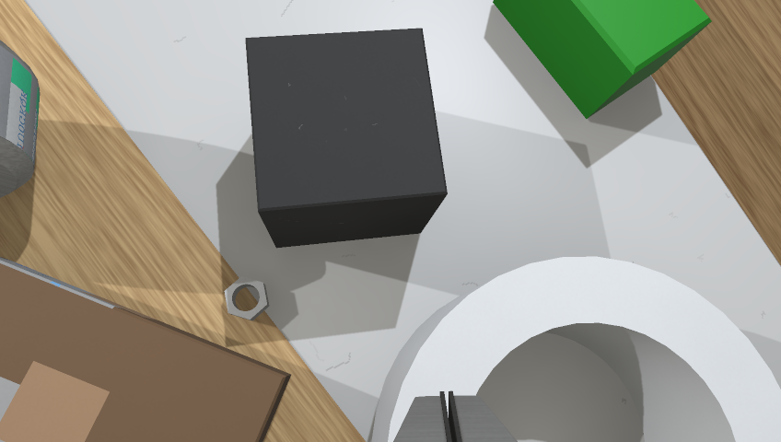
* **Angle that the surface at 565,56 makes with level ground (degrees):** 90
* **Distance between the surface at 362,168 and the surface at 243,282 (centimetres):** 6.3
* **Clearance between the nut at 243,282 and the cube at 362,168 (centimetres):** 1.3
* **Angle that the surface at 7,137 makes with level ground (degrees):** 84
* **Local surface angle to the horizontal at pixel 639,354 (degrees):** 90
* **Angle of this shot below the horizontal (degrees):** 75
